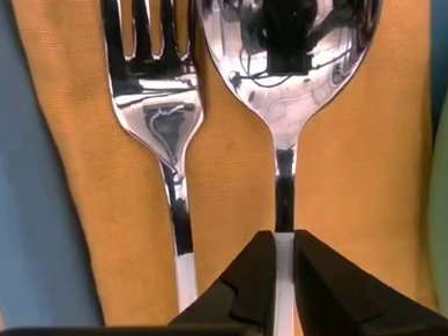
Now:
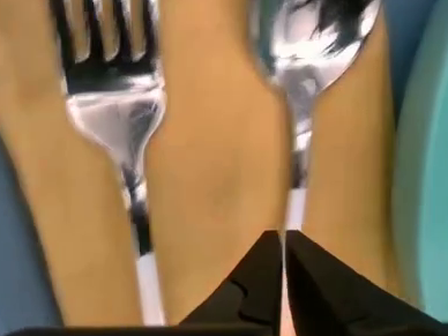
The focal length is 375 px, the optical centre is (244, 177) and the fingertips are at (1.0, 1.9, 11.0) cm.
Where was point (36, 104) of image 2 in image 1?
[85, 103]
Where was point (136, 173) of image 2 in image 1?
[176, 172]
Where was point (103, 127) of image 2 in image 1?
[147, 127]
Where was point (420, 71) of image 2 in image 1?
out of view
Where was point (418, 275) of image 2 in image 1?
out of view
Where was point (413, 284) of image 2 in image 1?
out of view
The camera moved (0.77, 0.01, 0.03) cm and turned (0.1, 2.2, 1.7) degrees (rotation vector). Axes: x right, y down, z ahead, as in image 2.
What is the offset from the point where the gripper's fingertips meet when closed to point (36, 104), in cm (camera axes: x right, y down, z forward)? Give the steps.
Match in image 1: (85, 103)
Lens distortion: small
With the camera's turn undone = (85, 103) rotated by (-0.1, -2.2, -1.7) degrees = (66, 107)
Disparity in x = 66 - 36 = 30 px
Pixels from centre = 66 - 244 = -178 px
Depth = (focal length * move right - pixels from centre * move ahead) / disparity = (375 * 0.77 - (-178) * 0.03) / 30 = (288.75 - (-5.34)) / 30 = 294.09 / 30 = 9.8 cm
Right of the camera = (x - centre x) * depth / focal length = (36 - 244) * 9.8 / 375 = -5.4 cm
Down from the camera = (y - centre y) * depth / focal length = (104 - 177) * 9.8 / 375 = -1.9 cm
From the fingertips = (right, down, depth) - fingertips = (-5.4, -1.9, 9.8) - (1.0, 1.9, 11.0) = (-6.4, -3.8, -1.2) cm
Between the fingers? no
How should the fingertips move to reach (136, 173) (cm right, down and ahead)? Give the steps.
Match in image 1: (176, 172)
Lens distortion: small
With the camera's turn undone = (176, 172) rotated by (-0.1, -2.2, -1.7) degrees = (161, 175)
Disparity in x = 161 - 136 = 25 px
Pixels from centre = 161 - 244 = -83 px
Depth = (focal length * move right - pixels from centre * move ahead) / disparity = (375 * 0.77 - (-83) * 0.03) / 25 = (288.75 - (-2.49)) / 25 = 291.24 / 25 = 11.6 cm
Right of the camera = (x - centre x) * depth / focal length = (136 - 244) * 11.6 / 375 = -3.3 cm
Down from the camera = (y - centre y) * depth / focal length = (173 - 177) * 11.6 / 375 = -0.1 cm
From the fingertips = (right, down, depth) - fingertips = (-3.3, -0.1, 11.6) - (1.0, 1.9, 11.0) = (-4.3, -2.0, 0.6) cm
Between the fingers? maybe
